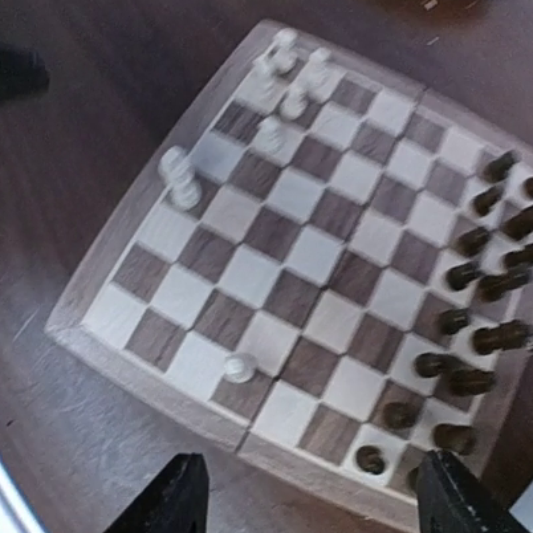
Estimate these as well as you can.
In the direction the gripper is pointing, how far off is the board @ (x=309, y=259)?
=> Looks like 18.5 cm.
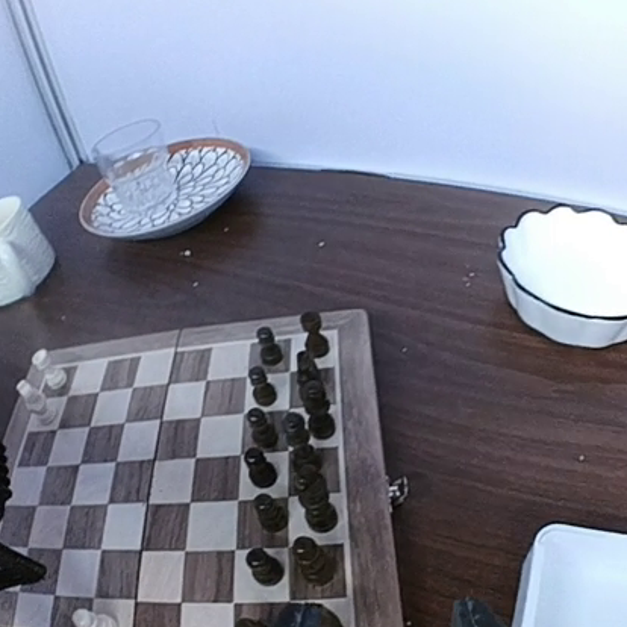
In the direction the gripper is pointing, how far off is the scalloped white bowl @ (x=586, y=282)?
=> Looks like 33.0 cm.
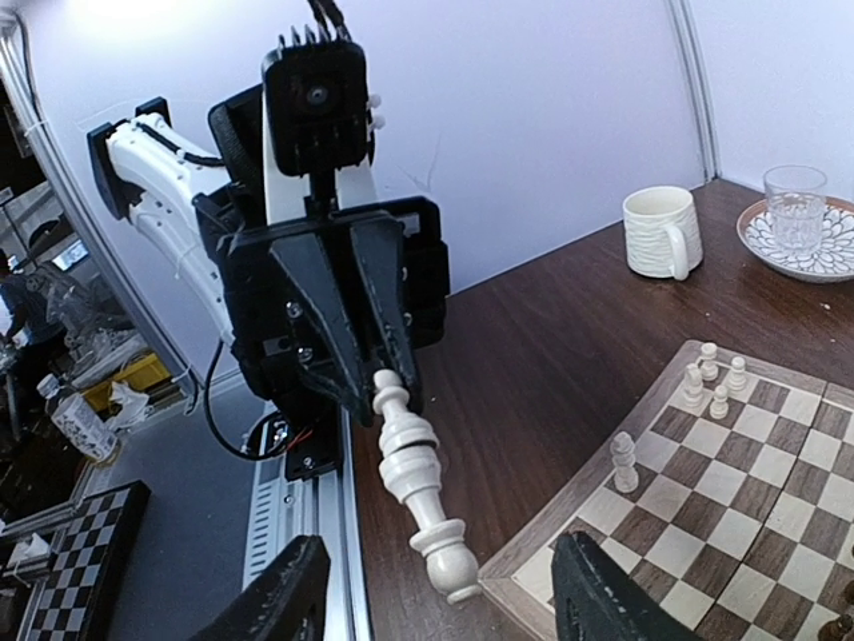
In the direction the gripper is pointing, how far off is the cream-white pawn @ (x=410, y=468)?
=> Looks like 2.4 cm.
